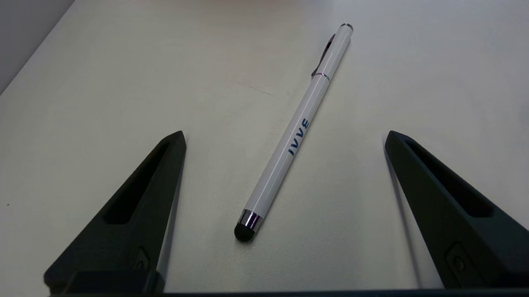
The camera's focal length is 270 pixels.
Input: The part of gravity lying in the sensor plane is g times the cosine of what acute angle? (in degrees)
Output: 61°
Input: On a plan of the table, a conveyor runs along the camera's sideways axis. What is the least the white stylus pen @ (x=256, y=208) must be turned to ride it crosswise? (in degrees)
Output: 25°
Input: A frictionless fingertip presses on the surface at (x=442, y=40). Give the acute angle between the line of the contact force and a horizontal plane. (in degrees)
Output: 90°
